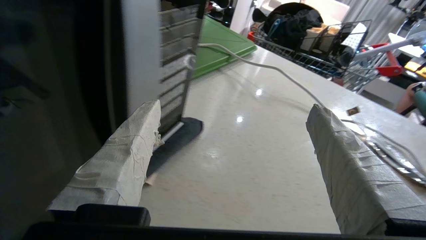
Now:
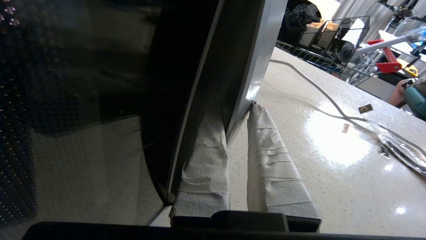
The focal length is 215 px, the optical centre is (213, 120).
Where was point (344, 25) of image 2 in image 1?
[345, 30]
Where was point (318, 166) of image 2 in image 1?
[298, 164]
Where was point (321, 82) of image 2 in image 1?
[313, 86]
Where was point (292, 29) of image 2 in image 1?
[293, 34]
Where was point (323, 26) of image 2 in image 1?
[324, 30]
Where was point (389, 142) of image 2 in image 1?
[376, 143]
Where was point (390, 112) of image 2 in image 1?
[383, 115]
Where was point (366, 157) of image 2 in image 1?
hidden
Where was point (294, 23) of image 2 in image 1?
[294, 28]
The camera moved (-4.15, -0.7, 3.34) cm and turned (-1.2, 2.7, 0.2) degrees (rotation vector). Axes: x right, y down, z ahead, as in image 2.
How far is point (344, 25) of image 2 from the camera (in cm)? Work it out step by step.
Match in image 1: (345, 30)
Lens distortion: small
Corrected for the turn = (345, 30) rotated by (1.2, -2.7, -0.2) degrees = (332, 27)
Shift in x = 332 - 344 = -12 px
Pixels from centre = 332 - 213 = 119 px
Depth = (focal length * move right - pixels from centre * move ahead) / shift = (215 * (-4.15) - 119 * 3.34) / (-12) = (-892.25 - 397.46) / (-12) = -1289.71 / (-12) = 107.5 cm
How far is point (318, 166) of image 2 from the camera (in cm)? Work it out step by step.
Match in image 1: (298, 164)
Lens distortion: small
Corrected for the turn = (298, 164) rotated by (1.2, -2.7, -0.2) degrees = (286, 158)
Shift in x = 286 - 318 = -32 px
Pixels from centre = 286 - 213 = 73 px
Depth = (focal length * move right - pixels from centre * move ahead) / shift = (215 * (-4.15) - 73 * 3.34) / (-32) = (-892.25 - 243.82) / (-32) = -1136.07 / (-32) = 35.5 cm
